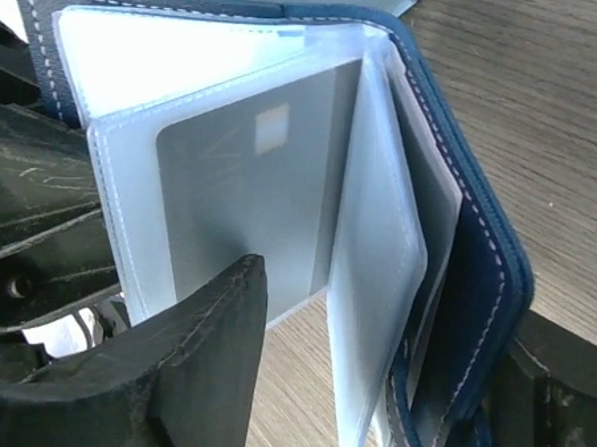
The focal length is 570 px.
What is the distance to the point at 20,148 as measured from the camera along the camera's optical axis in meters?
0.138

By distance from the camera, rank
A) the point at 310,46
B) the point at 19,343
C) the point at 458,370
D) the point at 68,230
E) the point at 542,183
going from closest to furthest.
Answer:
1. the point at 458,370
2. the point at 310,46
3. the point at 68,230
4. the point at 542,183
5. the point at 19,343

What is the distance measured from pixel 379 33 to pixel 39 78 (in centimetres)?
8.4

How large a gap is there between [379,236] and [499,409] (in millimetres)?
39

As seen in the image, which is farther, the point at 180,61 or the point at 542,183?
the point at 542,183

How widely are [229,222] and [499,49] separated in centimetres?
13.1

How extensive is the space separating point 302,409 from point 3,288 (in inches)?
8.02

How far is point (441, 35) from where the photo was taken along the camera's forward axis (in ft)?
0.730

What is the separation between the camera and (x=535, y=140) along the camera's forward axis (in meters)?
0.194

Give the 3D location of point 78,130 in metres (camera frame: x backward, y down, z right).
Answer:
(-0.148, -0.023, -0.054)

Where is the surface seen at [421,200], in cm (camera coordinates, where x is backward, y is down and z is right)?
(-10.4, -0.4, 2.3)

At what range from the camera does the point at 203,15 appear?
123 mm

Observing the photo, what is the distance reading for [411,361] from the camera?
0.364 feet

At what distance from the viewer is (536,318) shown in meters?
0.096

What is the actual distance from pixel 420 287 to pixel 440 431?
0.026 m

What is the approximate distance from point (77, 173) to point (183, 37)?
4.6cm

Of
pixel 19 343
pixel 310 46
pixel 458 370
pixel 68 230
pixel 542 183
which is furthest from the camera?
pixel 19 343

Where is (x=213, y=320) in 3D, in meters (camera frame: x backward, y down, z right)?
(-0.102, 0.017, -0.014)

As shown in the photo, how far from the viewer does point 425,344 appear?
107 millimetres

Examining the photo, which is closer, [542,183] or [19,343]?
[542,183]

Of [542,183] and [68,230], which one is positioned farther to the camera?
[542,183]

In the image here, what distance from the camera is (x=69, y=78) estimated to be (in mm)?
139

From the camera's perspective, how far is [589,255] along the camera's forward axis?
18.2 centimetres
